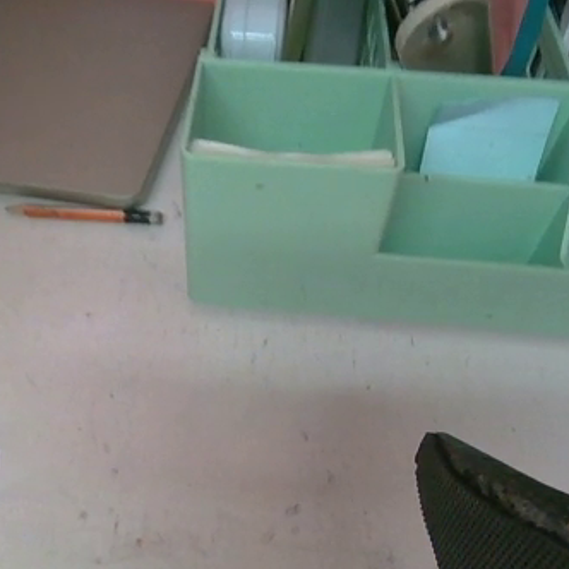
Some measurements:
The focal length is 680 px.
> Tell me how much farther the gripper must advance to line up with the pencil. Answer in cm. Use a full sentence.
The remaining forward travel before the fingers are even with the pencil is 21.1 cm.
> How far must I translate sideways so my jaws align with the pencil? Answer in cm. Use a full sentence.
With respect to the gripper tips, the lateral displacement of the pencil is 9.3 cm to the left.
